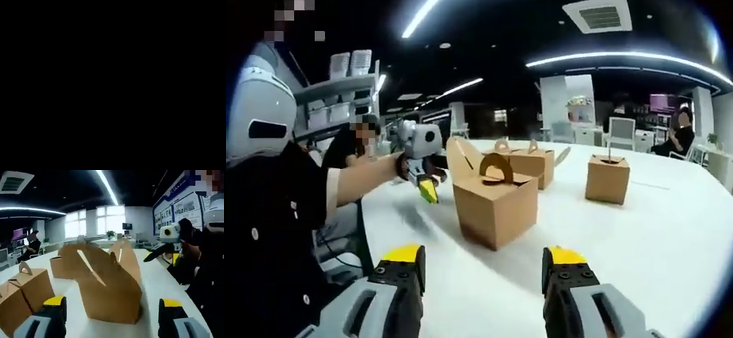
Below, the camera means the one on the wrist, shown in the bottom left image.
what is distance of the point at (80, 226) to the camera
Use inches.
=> Roughly 188.3 inches.
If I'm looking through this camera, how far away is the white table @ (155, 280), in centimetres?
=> 27.6 centimetres or so.
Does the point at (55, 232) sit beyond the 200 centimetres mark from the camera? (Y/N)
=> Y.
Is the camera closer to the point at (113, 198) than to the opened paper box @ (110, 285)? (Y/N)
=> N.
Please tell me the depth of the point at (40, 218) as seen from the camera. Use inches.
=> Roughly 158.3 inches.
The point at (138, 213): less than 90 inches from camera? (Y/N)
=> N.
